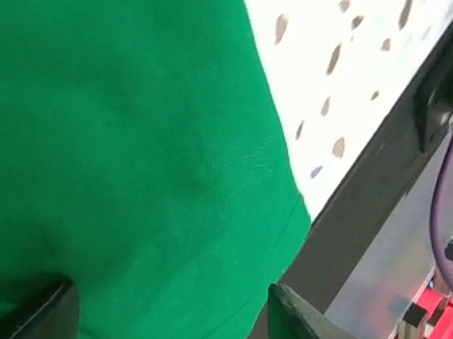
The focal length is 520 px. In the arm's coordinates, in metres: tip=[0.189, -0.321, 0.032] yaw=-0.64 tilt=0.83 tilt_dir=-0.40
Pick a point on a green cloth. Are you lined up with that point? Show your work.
Green cloth: at (16, 94)
Spot straight below the gripper: (128, 261)
Error right in the picture ≈ -0.022 m
Error up in the picture ≈ 0.061 m
Picture right, in the arm's axes = (cos(yaw), sin(yaw)) = (cos(-0.64), sin(-0.64)) = (0.802, -0.597)
Picture up, in the arm's axes = (-sin(yaw), cos(yaw)) = (0.597, 0.802)
Move = error right × picture right + error up × picture up = -0.022 × (0.802, -0.597) + 0.061 × (0.597, 0.802) = (0.019, 0.062) m
Target = tip + move = (0.189, -0.321) + (0.019, 0.062) = (0.208, -0.259) m
Distance to move = √(0.019² + 0.062²) = 0.065 m
Lined up (within 0.02 m)? 0.065 ≥ 0.02, so no
